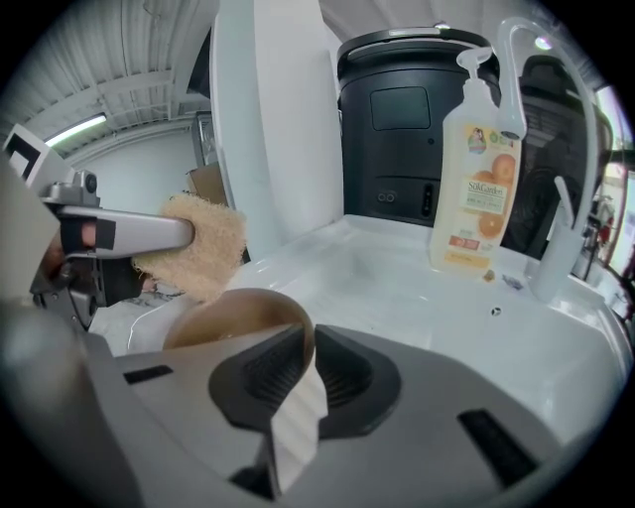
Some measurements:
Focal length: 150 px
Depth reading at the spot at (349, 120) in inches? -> About 14.2 inches
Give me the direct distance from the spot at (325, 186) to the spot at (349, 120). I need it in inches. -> About 9.8 inches
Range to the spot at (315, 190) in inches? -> About 13.0 inches
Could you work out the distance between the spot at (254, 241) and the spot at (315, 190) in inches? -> About 8.4 inches
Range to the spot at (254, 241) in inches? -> About 15.8 inches
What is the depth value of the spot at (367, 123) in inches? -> About 13.2 inches
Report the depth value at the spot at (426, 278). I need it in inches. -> About 8.1 inches
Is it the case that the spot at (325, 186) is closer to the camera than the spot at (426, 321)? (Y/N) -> N
